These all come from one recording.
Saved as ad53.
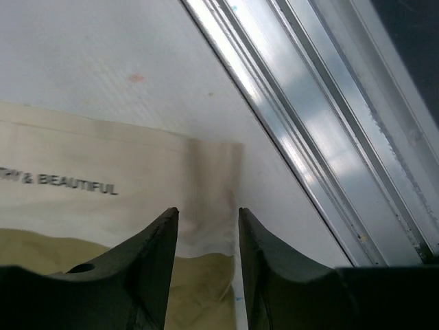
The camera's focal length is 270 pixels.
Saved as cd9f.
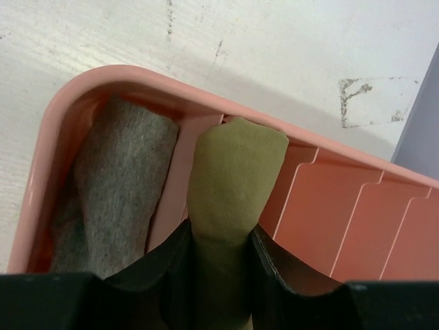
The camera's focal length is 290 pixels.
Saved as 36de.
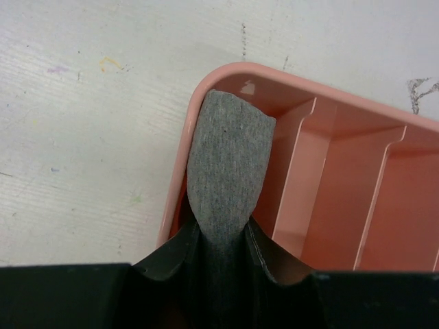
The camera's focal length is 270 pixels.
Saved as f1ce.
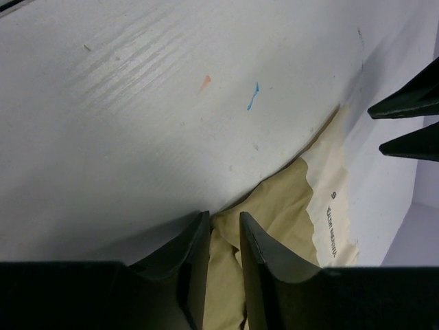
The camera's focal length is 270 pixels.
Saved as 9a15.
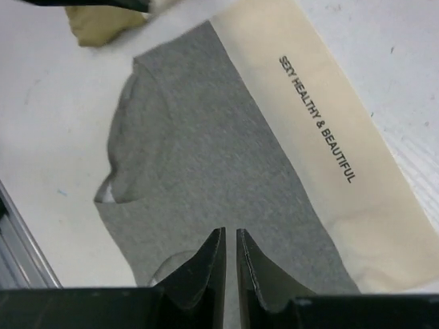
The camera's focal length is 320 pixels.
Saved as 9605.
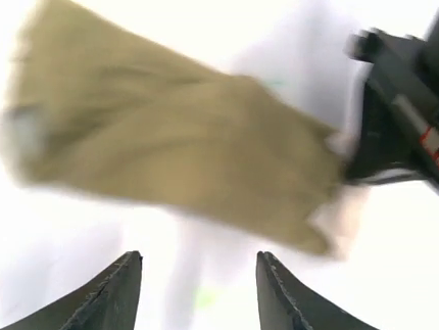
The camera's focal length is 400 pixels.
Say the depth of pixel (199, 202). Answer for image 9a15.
Approximately 31.6 cm

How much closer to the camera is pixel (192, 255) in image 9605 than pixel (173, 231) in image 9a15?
9.1 cm

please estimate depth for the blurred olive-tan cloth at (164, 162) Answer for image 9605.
Approximately 23.0 cm

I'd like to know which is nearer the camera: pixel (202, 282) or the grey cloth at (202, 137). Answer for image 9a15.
Pixel (202, 282)

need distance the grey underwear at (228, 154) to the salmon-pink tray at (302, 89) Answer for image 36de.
Approximately 6.5 cm

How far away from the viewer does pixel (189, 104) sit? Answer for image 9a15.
Approximately 32.6 cm

